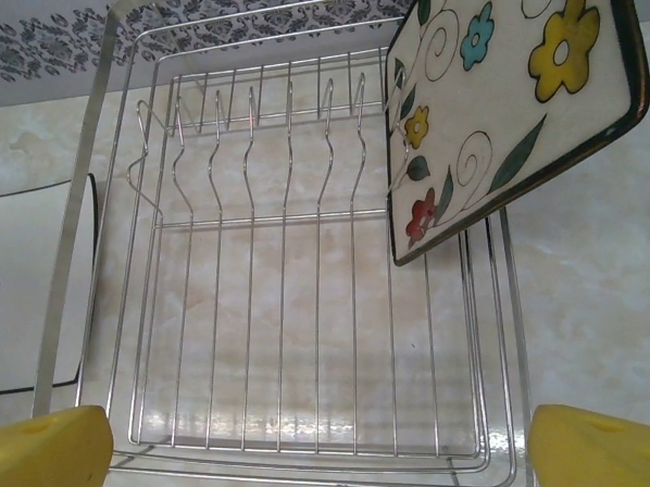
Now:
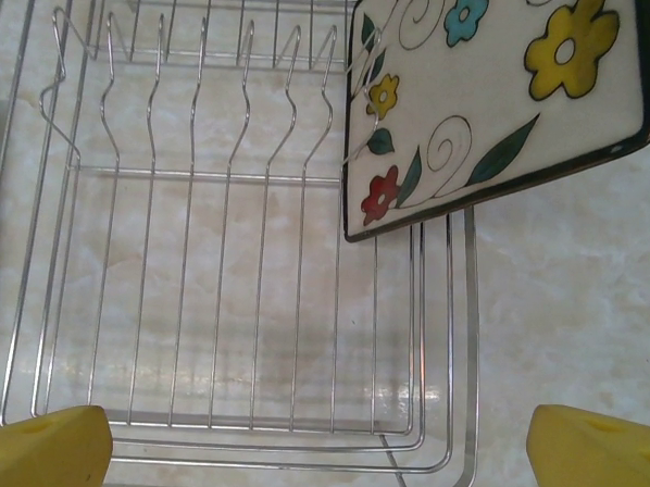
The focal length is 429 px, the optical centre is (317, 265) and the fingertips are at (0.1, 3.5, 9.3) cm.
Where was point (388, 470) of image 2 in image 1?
out of view
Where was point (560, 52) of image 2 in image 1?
[557, 54]
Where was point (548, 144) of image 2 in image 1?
[554, 139]
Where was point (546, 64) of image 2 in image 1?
[547, 68]
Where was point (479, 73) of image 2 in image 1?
[493, 88]
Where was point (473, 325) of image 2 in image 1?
[520, 341]
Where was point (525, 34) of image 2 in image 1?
[527, 45]
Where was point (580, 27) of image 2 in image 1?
[570, 28]
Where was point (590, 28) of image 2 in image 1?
[578, 27]
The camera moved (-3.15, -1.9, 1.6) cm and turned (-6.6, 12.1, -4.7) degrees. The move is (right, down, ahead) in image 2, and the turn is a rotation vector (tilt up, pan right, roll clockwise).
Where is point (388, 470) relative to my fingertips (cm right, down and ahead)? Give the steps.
In image 1: out of view, so can't triangulate
Depth ≈ 27.9 cm
Right of the camera = (x - centre x) * depth / focal length = (388 - 317) * 27.9 / 429 = 4.6 cm
Down from the camera = (y - centre y) * depth / focal length = (470 - 265) * 27.9 / 429 = 13.3 cm
From the fingertips = (right, down, depth) - fingertips = (4.6, 13.3, 27.9) - (0.1, 3.5, 9.3) = (4.5, 9.8, 18.6) cm
Would the fingertips close on that exact spot? no
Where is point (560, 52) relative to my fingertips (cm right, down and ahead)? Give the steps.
In image 1: (557, 54)
Lens distortion: small
With the camera's turn undone = (557, 54) rotated by (6.6, -12.1, 4.7) degrees = (477, 29)
Parallax in x = 477 - 560 = -83 px
Pixels from centre = 477 - 317 = 160 px
Depth = (focal length * move right - pixels from centre * move ahead) / parallax = (429 * (-3.15) - 160 * 1.6) / (-83) = (-1351.35 - 256) / (-83) = -1607.35 / (-83) = 19.4 cm
Right of the camera ≈ 11.1 cm
Down from the camera ≈ -9.8 cm
From the fingertips = (right, down, depth) - fingertips = (11.1, -9.8, 19.4) - (0.1, 3.5, 9.3) = (11.0, -13.3, 10.1) cm
Would the fingertips close on that exact spot? no
